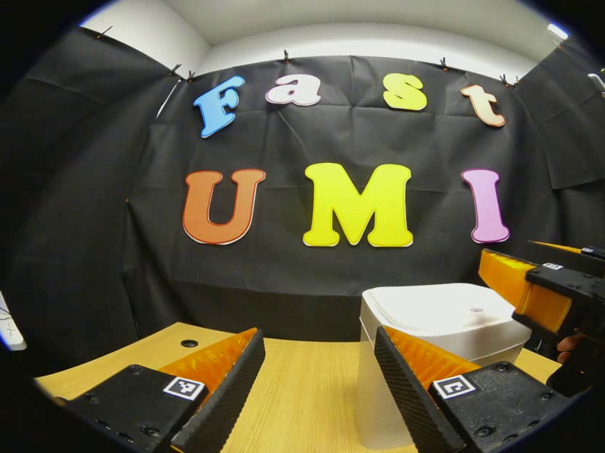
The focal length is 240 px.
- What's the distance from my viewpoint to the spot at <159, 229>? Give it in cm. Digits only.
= 69
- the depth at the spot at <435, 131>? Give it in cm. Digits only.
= 68
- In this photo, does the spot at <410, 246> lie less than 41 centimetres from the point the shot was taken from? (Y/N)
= N
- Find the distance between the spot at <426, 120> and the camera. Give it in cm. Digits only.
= 68
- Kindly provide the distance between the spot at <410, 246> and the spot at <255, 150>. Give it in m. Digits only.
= 0.61
